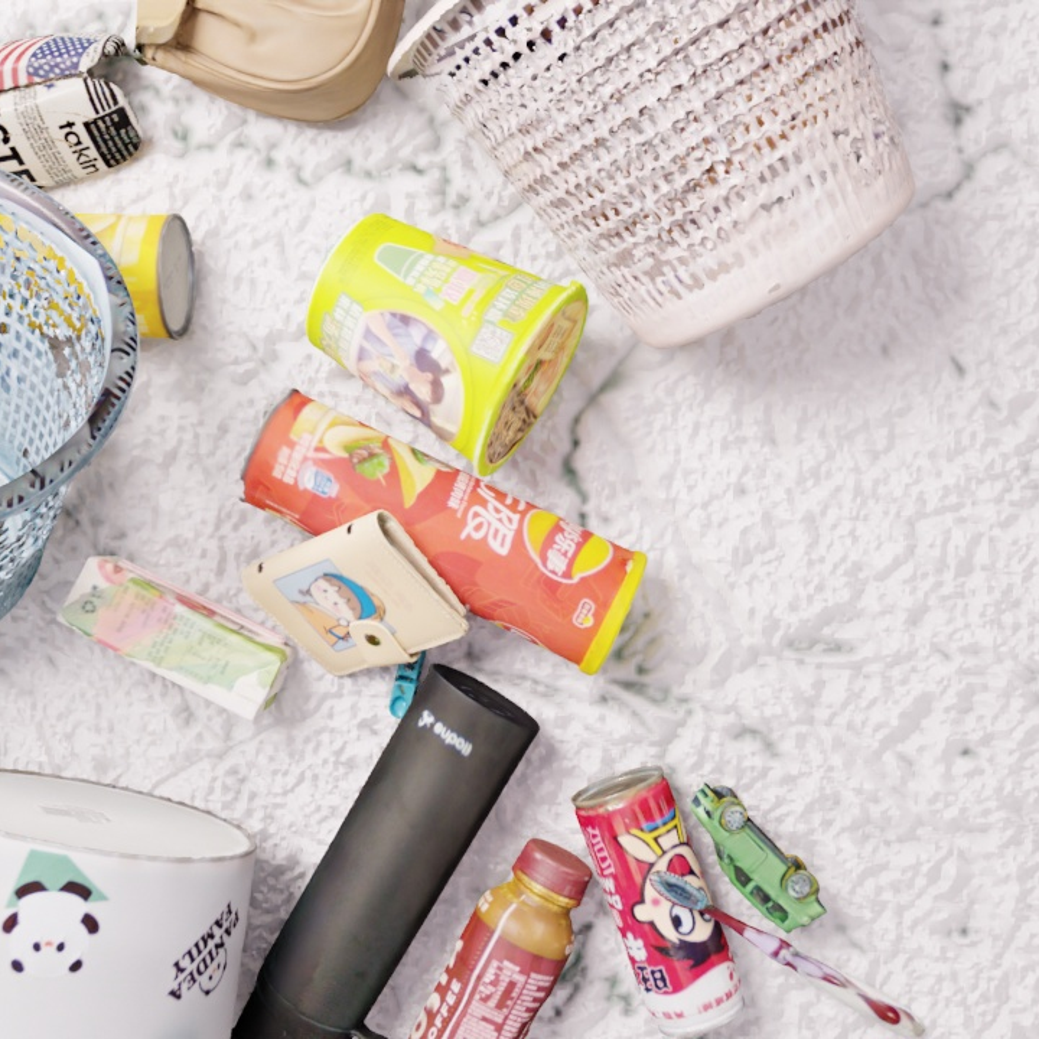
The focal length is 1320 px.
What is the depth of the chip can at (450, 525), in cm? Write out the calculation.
Opposite edges: (255, 443), (628, 615)
Physical size across the line of sight ≈ 22.1 cm
Size in pixels = √((628 − 255)² + (615 − 443)²) = 411 px
Depth = focal length × physical size ÷ size in pixels = 1320 × 22.1 ÷ 411 = 71.0 cm
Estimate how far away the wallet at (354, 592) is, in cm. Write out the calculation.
Opposite edges: (242, 572), (467, 628)
Physical size across the line of sight ≈ 12.4 cm
Size in pixels = √((467 − 242)² + (628 − 572)²) = 232 px
Depth = focal length × physical size ÷ size in pixels = 1320 × 12.4 ÷ 232 = 70.6 cm
